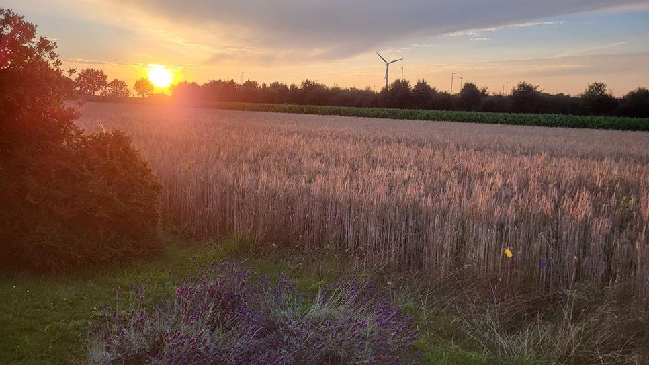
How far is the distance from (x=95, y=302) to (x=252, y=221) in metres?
2.01

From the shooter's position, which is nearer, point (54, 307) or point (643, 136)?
point (54, 307)

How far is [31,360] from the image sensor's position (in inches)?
131

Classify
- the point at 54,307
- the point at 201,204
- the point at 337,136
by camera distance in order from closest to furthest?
the point at 54,307
the point at 201,204
the point at 337,136

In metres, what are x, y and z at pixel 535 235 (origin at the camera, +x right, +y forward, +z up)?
(2.04, 4.57, -0.51)

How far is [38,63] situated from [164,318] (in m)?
3.49

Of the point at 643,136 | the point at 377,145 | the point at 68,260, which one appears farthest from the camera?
the point at 643,136

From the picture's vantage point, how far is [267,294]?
387cm

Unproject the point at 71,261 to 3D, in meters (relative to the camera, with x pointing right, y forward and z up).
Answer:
(-2.61, 4.88, -0.81)

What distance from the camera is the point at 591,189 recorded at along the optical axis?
8.35 m

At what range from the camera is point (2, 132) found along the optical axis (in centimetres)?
488

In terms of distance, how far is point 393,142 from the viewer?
56.9 feet

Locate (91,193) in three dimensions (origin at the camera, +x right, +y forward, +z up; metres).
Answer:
(-2.42, 4.90, -0.12)

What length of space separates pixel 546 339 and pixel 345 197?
2.60 meters

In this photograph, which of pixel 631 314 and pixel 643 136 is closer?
pixel 631 314

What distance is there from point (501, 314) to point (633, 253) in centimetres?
128

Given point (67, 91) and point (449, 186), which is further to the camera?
point (449, 186)

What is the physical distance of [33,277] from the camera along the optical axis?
15.3ft

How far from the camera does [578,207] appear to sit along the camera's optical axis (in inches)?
201

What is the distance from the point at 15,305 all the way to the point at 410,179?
547 centimetres

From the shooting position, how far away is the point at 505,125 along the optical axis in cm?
3847

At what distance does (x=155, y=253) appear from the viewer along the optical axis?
5.46 metres

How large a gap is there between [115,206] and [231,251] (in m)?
1.40
